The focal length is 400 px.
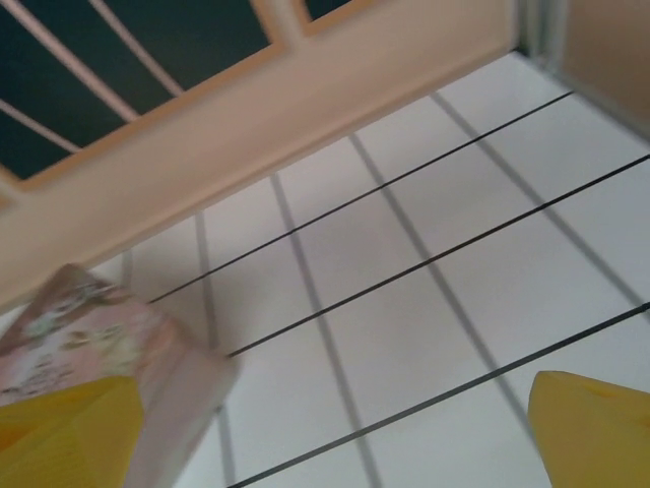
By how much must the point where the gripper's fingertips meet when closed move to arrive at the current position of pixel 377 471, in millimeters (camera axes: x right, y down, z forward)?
(31, 107, 160)

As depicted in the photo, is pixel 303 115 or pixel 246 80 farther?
pixel 303 115

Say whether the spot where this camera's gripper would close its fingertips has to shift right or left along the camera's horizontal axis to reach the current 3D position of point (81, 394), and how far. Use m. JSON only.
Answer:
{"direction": "left", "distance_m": 0.051}

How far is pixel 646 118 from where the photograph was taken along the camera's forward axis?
33.0 centimetres

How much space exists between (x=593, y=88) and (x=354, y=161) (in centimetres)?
23.3

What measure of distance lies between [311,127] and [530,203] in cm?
25.8

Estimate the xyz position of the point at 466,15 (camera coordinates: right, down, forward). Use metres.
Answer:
(0.155, -0.253, 0.433)

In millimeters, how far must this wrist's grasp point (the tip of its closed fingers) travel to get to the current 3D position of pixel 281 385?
231

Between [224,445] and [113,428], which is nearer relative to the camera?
[113,428]

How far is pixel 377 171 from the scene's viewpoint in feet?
1.331

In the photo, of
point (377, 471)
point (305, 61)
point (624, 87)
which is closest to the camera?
point (377, 471)

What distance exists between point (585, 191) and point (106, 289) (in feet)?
1.266

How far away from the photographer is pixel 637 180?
0.987ft

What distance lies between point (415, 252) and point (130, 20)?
325 mm

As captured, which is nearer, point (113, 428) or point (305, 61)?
point (113, 428)

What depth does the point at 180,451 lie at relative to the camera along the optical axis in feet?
0.958

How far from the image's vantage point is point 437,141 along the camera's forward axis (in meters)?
0.398

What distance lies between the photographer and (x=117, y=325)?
0.949 feet

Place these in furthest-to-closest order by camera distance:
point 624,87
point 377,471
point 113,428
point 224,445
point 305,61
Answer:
1. point 305,61
2. point 624,87
3. point 224,445
4. point 377,471
5. point 113,428

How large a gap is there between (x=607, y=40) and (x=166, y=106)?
1.424 feet

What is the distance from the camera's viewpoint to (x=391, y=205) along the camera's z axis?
374 mm

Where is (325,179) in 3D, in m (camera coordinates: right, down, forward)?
(0.001, -0.073, 0.426)

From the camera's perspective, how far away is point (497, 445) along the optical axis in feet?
0.782

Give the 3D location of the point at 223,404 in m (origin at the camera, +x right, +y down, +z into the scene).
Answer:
(-0.081, 0.124, 0.319)

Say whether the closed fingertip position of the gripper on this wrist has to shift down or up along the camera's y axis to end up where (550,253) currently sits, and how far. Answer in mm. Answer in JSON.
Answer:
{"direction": "up", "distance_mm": 30}

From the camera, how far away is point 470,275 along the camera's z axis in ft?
1.006

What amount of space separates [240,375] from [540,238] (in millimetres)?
260
